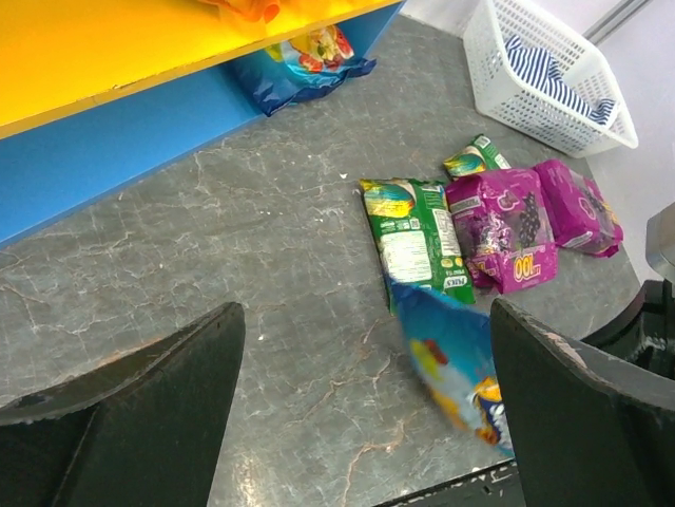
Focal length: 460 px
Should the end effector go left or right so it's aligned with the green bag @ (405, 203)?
right

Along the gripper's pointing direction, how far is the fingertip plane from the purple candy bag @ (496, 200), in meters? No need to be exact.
approximately 0.33m

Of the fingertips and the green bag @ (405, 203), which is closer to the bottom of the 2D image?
the fingertips

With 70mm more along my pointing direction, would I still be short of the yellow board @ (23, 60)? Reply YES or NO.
YES

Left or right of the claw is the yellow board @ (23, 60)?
left

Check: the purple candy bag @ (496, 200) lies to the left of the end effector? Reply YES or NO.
NO

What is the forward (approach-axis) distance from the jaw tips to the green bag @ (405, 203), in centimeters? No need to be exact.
approximately 31cm

